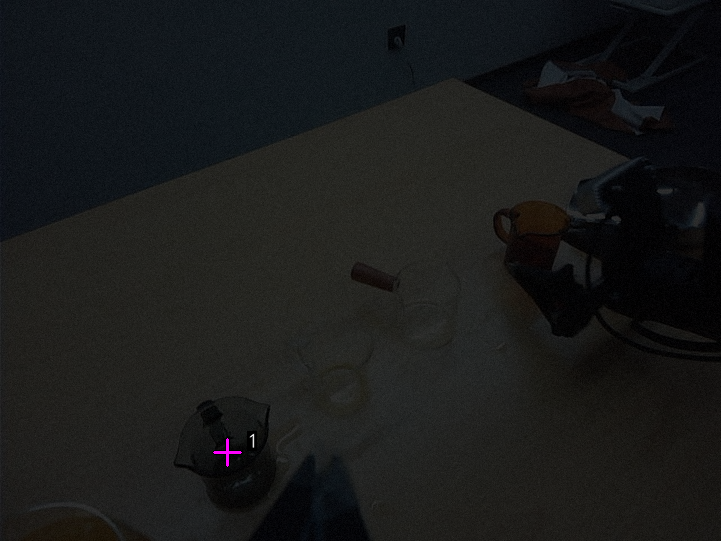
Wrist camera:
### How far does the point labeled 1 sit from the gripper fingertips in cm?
33 cm

